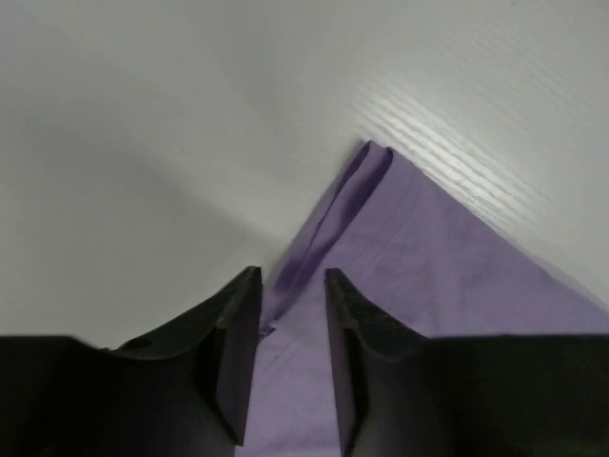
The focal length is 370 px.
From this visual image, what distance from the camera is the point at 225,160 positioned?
0.588 ft

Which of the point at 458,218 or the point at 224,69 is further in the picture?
the point at 458,218

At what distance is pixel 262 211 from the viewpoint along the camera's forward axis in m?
0.19

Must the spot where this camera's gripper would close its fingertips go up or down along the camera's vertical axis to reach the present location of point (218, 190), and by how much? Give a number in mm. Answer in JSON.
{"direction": "up", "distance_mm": 36}

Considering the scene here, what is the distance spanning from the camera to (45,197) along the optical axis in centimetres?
17.5

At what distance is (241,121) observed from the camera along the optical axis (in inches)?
6.90

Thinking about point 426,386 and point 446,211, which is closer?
point 426,386

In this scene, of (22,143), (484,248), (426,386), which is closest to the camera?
(426,386)

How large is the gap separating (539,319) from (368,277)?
110 millimetres

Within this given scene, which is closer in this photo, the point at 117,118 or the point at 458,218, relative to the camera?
the point at 117,118

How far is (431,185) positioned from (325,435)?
16.0cm

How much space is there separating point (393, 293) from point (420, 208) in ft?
0.16

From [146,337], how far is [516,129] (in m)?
0.20

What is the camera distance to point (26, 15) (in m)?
0.16

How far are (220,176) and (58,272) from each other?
0.312ft

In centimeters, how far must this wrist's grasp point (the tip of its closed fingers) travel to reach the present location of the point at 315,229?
4.6

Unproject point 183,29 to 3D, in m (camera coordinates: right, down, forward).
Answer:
(-0.054, -0.089, 0.162)

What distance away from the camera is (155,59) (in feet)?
0.54

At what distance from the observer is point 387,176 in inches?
7.29

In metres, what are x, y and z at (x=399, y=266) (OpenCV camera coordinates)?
(0.050, 0.019, 0.201)

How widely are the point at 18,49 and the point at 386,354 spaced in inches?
7.71

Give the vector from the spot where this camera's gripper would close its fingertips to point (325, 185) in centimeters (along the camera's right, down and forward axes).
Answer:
(1.6, -3.9, 3.7)

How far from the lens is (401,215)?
0.19 meters

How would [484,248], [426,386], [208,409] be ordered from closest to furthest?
[426,386], [208,409], [484,248]

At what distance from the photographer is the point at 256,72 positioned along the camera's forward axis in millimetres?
170

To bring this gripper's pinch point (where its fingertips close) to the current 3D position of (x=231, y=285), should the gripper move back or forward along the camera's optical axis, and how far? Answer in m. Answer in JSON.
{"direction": "back", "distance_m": 0.029}

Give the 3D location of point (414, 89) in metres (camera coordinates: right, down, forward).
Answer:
(0.053, -0.069, 0.179)
